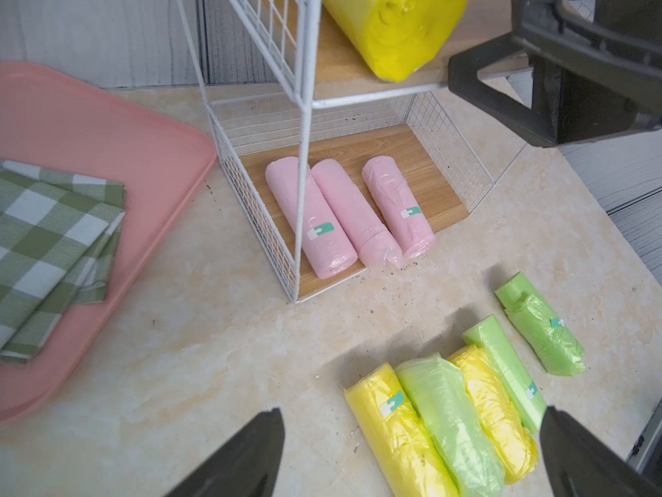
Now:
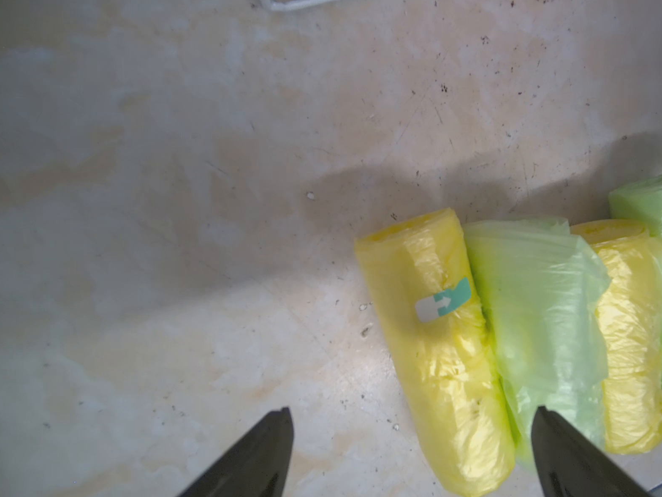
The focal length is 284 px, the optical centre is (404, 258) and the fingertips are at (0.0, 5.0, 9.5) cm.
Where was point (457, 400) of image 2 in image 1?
[411, 456]
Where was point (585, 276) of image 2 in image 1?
[445, 371]
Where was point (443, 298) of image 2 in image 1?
[391, 402]
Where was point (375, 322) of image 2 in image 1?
[360, 440]
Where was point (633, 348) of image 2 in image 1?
[493, 405]
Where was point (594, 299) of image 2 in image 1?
[455, 381]
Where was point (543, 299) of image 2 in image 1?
[431, 386]
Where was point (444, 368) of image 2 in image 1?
[400, 439]
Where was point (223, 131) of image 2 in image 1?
[274, 357]
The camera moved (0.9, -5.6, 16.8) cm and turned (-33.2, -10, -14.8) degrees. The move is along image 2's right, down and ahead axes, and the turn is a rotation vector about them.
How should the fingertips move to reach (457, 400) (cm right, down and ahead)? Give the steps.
Same point in image 1: (411, 456)
Lens distortion: small
Corrected for the turn = (411, 456) rotated by (33.2, 10, 14.8) degrees = (433, 270)
Parallax in y = 270 − 400 = -130 px
Pixels from centre = 270 − 258 = 12 px
Depth = (focal length × move down − pixels from centre × move ahead) ÷ parallax = (284 × (-5.6) − 12 × 16.8) ÷ (-130) = (-1590.4 − 201.6) ÷ (-130) = -1792 ÷ (-130) = 13.8 cm
Right of the camera ≈ 2.5 cm
Down from the camera ≈ 6.4 cm
Offset = (right, down, depth) − fingertips = (2.5, 6.4, 13.8) − (0.0, 5.0, 9.5) = (2.5, 1.4, 4.3) cm
Is that point where the fingertips would close? no
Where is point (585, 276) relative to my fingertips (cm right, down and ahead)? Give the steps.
Same point in image 1: (445, 371)
Lens distortion: small
Corrected for the turn = (445, 371) rotated by (33.2, 10, 14.8) degrees = (485, 216)
Parallax in x = 485 − 585 = -100 px
Pixels from centre = 485 − 404 = 81 px
Depth = (focal length × move right − pixels from centre × move ahead) ÷ parallax = (284 × 0.9 − 81 × 16.8) ÷ (-100) = (255.6 − 1360.8) ÷ (-100) = -1105.2 ÷ (-100) = 11.1 cm
Right of the camera = (x − centre x) × depth ÷ focal length = (585 − 404) × 11.1 ÷ 284 = 7.1 cm
Down from the camera = (y − centre y) × depth ÷ focal length = (276 − 258) × 11.1 ÷ 284 = 0.7 cm
Offset = (right, down, depth) − fingertips = (7.1, 0.7, 11.1) − (0.0, 5.0, 9.5) = (7.1, -4.3, 1.6) cm
Is that point where the fingertips would close? no
